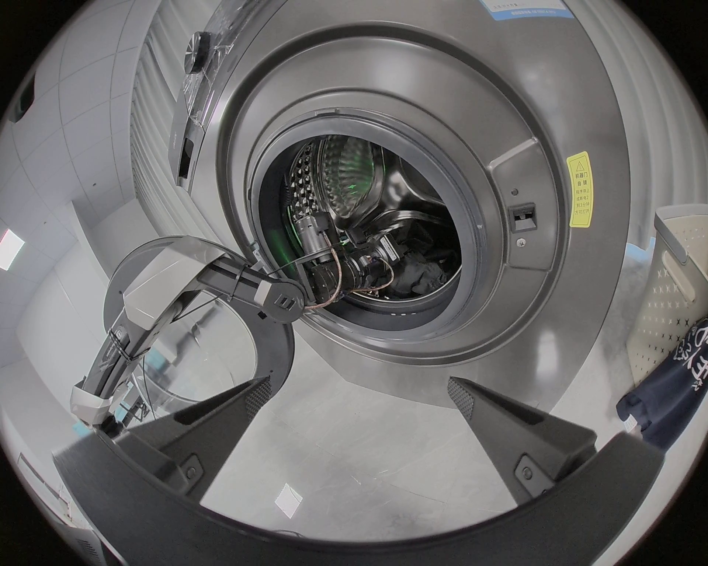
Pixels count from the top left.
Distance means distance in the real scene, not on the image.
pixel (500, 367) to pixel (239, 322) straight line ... 45 cm
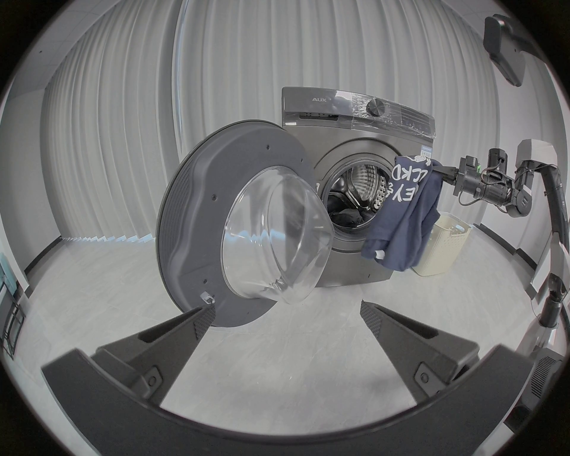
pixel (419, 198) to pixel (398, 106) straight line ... 34 cm
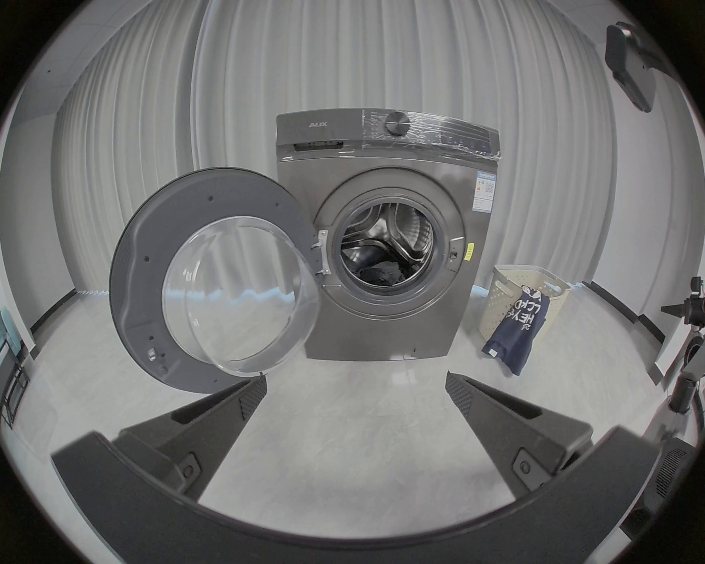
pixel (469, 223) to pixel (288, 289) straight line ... 51 cm
